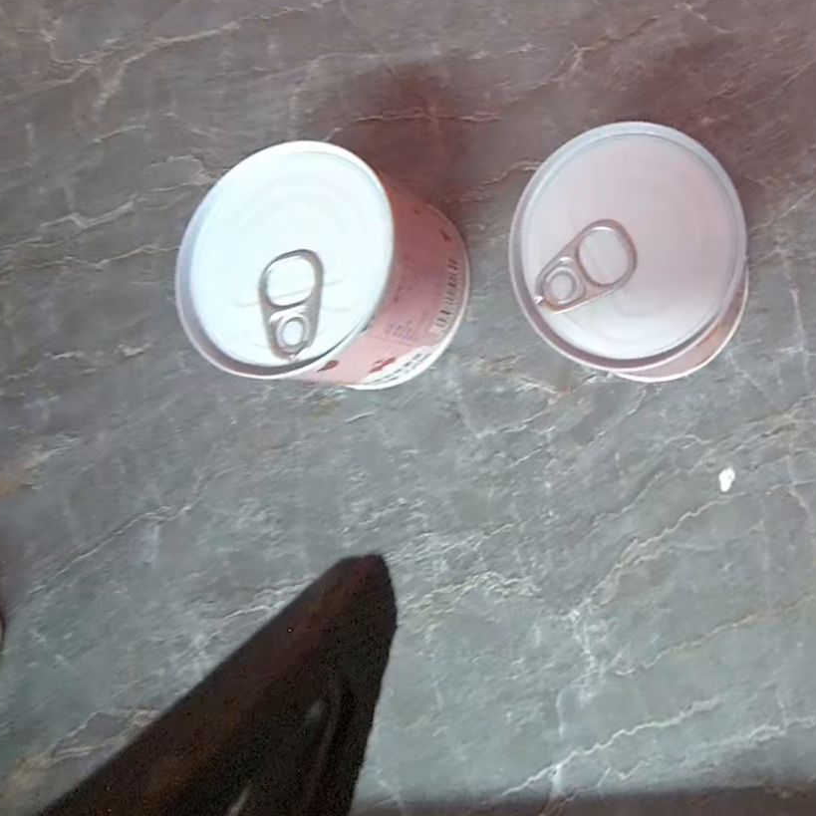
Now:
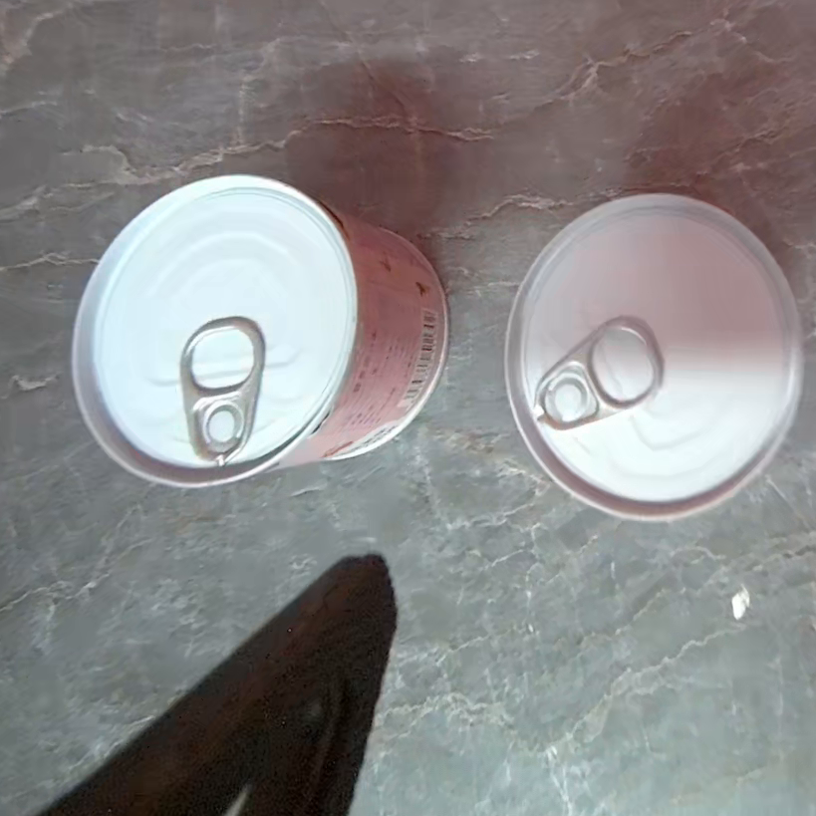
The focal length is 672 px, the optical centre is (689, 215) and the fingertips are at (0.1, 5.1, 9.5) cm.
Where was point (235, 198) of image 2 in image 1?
[296, 160]
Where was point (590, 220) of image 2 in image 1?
[572, 149]
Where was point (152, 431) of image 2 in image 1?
[239, 342]
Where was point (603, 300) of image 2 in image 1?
[585, 209]
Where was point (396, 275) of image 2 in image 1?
[424, 219]
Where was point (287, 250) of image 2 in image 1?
[337, 196]
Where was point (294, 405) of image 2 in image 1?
[347, 312]
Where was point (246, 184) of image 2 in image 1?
[304, 149]
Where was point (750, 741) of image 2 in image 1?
[742, 593]
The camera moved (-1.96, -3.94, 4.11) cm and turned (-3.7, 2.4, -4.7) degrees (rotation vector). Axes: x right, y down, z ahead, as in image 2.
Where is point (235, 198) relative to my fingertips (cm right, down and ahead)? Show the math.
Match in image 1: (296, 160)
Lens distortion: small
Without the rotation = (296, 160) rotated by (3.7, -2.4, 4.7) degrees = (261, 80)
Shift in y = 80 - 198 = -118 px
Pixels from centre = 80 - 215 = -135 px
Depth = (focal length * move down - pixels from centre * move ahead) / shift = (672 * (-3.94) - (-135) * 4.11) / (-118) = (-2647.68 - (-554.85)) / (-118) = -2092.83 / (-118) = 17.7 cm
Right of the camera = (x - centre x) * depth / focal length = (235 - 689) * 17.7 / 672 = -12.0 cm
Down from the camera = (y - centre y) * depth / focal length = (198 - 215) * 17.7 / 672 = -0.4 cm
From the fingertips = (right, down, depth) - fingertips = (-12.0, -0.4, 17.7) - (0.1, 5.1, 9.5) = (-12.1, -5.5, 8.2) cm
Would closing now pinch that exact spot? no
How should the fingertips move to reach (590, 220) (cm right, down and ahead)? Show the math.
Match in image 1: (572, 149)
Lens distortion: small
Without the rotation = (572, 149) rotated by (3.7, -2.4, 4.7) degrees = (549, 93)
Shift in y = 93 - 220 = -127 px
Pixels from centre = 93 - 215 = -122 px
Depth = (focal length * move down - pixels from centre * move ahead) / shift = (672 * (-3.94) - (-122) * 4.11) / (-127) = (-2647.68 - (-501.42)) / (-127) = -2146.26 / (-127) = 16.9 cm
Right of the camera = (x - centre x) * depth / focal length = (590 - 689) * 16.9 / 672 = -2.5 cm
Down from the camera = (y - centre y) * depth / focal length = (220 - 215) * 16.9 / 672 = 0.1 cm
From the fingertips = (right, down, depth) - fingertips = (-2.5, 0.1, 16.9) - (0.1, 5.1, 9.5) = (-2.6, -5.0, 7.4) cm
Would closing now pinch that exact spot? no
